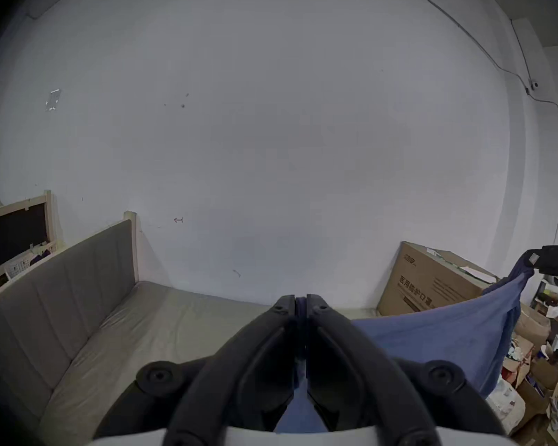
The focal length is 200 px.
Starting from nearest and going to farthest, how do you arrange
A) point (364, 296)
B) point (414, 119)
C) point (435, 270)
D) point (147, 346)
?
point (147, 346) → point (435, 270) → point (414, 119) → point (364, 296)

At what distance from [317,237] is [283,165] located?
0.396 m

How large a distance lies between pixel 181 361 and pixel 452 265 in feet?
4.317

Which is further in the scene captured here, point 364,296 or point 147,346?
point 364,296

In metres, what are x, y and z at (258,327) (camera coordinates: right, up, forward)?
(-0.009, -0.045, 0.079)

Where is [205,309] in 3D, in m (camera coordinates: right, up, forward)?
(-0.372, -0.431, 0.891)

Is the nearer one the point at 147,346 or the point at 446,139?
the point at 147,346

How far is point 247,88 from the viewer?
0.780 m

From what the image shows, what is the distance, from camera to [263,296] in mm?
1044

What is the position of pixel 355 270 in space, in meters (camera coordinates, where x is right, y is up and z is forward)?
(0.433, -0.279, 1.063)

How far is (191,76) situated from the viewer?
0.735 meters

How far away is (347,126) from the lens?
33.85 inches

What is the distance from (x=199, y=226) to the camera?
92.5cm

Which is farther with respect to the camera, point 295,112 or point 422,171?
point 422,171

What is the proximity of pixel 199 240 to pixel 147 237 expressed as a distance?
0.307 metres

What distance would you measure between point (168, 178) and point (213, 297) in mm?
654

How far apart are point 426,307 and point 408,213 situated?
55.3 centimetres

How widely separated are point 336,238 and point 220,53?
1.134 m

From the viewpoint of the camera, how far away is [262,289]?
1034mm

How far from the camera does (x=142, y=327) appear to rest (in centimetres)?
64.5

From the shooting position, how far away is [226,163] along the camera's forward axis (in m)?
0.865

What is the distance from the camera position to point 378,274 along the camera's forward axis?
109.0 centimetres

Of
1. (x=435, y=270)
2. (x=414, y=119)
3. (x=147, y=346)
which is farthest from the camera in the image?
(x=414, y=119)
